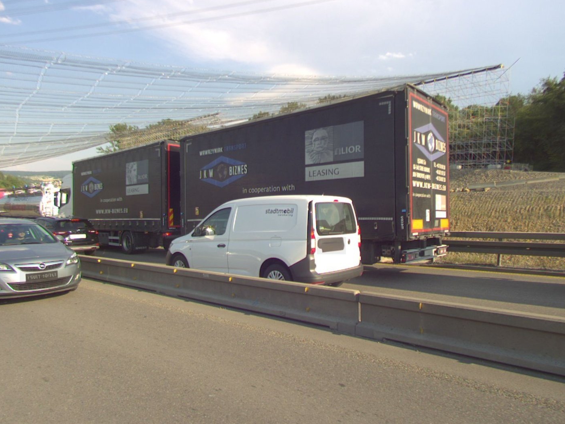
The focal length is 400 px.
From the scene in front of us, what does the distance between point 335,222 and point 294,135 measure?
435 cm

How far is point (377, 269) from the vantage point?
6957 millimetres

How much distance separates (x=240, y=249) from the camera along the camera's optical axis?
722 centimetres

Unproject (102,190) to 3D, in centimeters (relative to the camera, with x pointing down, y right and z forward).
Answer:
(-88, -757, 1678)

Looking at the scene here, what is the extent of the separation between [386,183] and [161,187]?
8.34m

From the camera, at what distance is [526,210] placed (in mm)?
57177

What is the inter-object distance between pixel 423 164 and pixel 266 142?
406 centimetres

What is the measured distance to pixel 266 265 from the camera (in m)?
6.82

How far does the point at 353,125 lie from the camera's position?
8962 mm

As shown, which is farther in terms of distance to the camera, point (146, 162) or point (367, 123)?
point (146, 162)

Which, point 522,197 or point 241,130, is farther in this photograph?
point 522,197

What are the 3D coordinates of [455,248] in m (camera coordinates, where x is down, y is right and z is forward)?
(0.94, 4.56, 10.69)

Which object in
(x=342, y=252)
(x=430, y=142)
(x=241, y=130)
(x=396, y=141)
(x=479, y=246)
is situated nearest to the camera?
(x=342, y=252)

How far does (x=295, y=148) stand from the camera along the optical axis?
1006 cm

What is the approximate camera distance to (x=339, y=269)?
20.4 feet

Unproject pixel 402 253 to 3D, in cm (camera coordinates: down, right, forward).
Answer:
(86, 257, 864)

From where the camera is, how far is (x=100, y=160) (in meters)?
17.0

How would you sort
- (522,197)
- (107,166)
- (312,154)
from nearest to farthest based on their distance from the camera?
(312,154)
(107,166)
(522,197)

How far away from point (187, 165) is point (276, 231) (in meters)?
6.97

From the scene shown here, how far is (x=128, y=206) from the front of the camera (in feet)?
49.9

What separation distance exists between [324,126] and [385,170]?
1.93 m

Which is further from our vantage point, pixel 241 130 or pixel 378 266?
pixel 241 130

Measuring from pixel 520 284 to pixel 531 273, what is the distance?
5.48 ft
